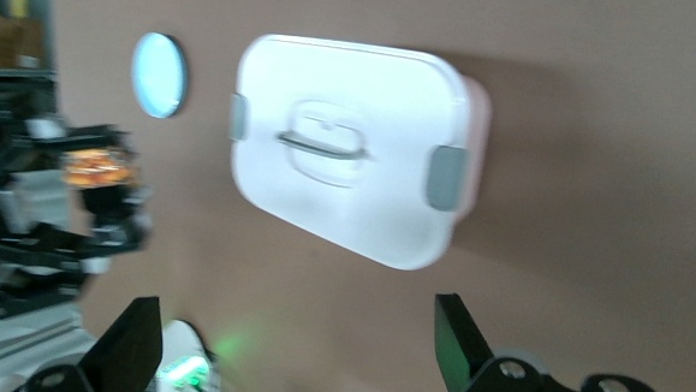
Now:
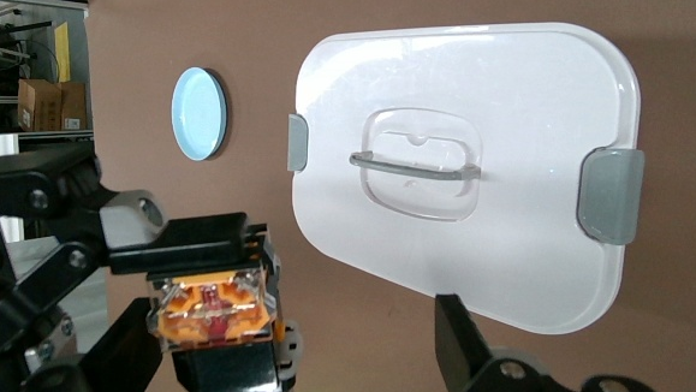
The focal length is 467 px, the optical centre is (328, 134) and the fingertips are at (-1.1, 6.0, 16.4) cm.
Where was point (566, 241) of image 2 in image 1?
[416, 207]
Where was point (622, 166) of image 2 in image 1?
[453, 159]
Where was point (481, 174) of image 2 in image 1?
[369, 156]
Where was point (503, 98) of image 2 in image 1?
[385, 102]
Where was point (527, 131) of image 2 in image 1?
[398, 128]
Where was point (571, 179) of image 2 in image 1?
[420, 165]
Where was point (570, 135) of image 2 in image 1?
[422, 134]
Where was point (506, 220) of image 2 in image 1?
[382, 190]
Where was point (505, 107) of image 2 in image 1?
[386, 109]
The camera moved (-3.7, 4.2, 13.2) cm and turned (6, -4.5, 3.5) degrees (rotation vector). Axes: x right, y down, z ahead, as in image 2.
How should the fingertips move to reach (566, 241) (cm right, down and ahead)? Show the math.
Match in image 1: (416, 207)
Lens distortion: small
Corrected for the turn = (416, 207) rotated by (-6, 4.5, -3.5) degrees = (463, 253)
Parallax in x = 463 - 566 = -103 px
Pixels from centre = 463 - 328 = 135 px
Depth = (focal length * move right - pixels from centre * move ahead) / parallax = (467 * (-3.7) - 135 * 13.2) / (-103) = (-1727.9 - 1782) / (-103) = -3509.9 / (-103) = 34.1 cm
Right of the camera ~ 17.6 cm
Down from the camera ~ 7.9 cm
From the fingertips = (right, down, depth) - fingertips = (17.6, 7.9, 34.1) - (-1.1, 6.0, 16.4) = (18.7, 1.9, 17.7) cm
Between the fingers? no
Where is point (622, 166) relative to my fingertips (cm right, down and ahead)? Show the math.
Match in image 1: (453, 159)
Lens distortion: small
Corrected for the turn = (453, 159) rotated by (-6, 4.5, -3.5) degrees = (498, 201)
Parallax in x = 498 - 622 = -124 px
Pixels from centre = 498 - 328 = 170 px
Depth = (focal length * move right - pixels from centre * move ahead) / parallax = (467 * (-3.7) - 170 * 13.2) / (-124) = (-1727.9 - 2244) / (-124) = -3971.9 / (-124) = 32.0 cm
Right of the camera ~ 20.4 cm
Down from the camera ~ 2.2 cm
From the fingertips = (right, down, depth) - fingertips = (20.4, 2.2, 32.0) - (-1.1, 6.0, 16.4) = (21.5, -3.8, 15.6) cm
Between the fingers? no
